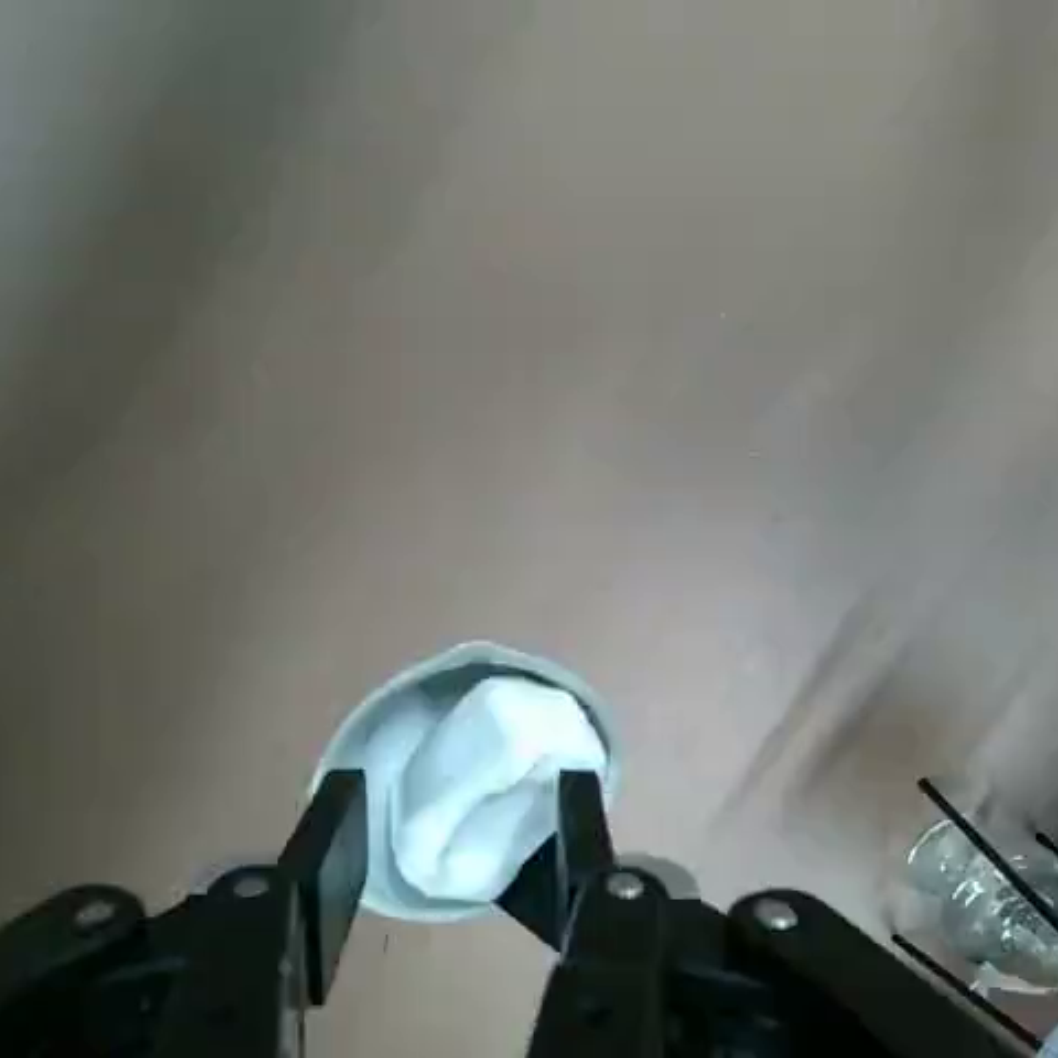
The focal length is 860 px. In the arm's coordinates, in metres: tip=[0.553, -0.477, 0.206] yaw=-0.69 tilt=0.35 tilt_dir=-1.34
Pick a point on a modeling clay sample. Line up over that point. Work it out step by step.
Modeling clay sample: pixel (470, 787)
Where the gripper would land: (465, 817)
Gap right in the image ≈ 0.001 m
Gap up in the image ≈ 0.007 m
Image right, in the arm's axes = (cos(yaw), sin(yaw)) = (cos(-0.69), sin(-0.69)) = (0.771, -0.637)
Image up, in the arm's axes = (-sin(yaw), cos(yaw)) = (0.637, 0.771)
Move = gap right * image right + gap up * image up = 0.001 * (0.771, -0.637) + 0.007 * (0.637, 0.771) = (0.005, 0.005) m
Goal = tip + move = (0.553, -0.477) + (0.005, 0.005) = (0.558, -0.472) m
Length of the move = sqrt(0.005^2 + 0.005^2) = 0.007 m
Lined up before moving (within 0.02 m)? 0.007 < 0.02, so yes
